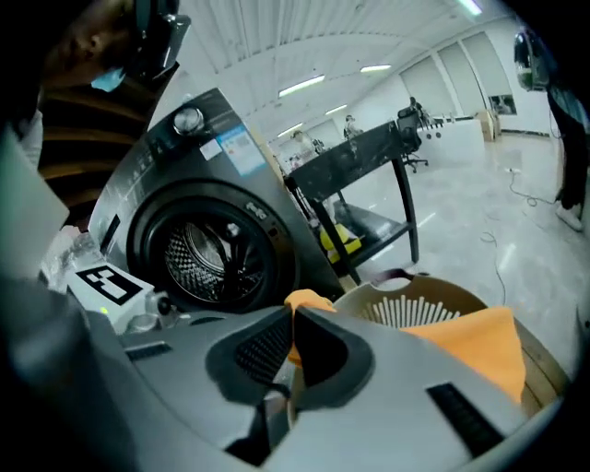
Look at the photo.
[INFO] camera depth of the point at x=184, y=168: 22.9 cm.
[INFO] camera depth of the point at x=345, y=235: 75.3 cm.
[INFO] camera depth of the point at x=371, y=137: 42.3 cm.
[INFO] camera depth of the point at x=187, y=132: 20.6 cm.
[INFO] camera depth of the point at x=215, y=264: 74.3 cm.
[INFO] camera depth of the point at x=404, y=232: 64.5 cm.
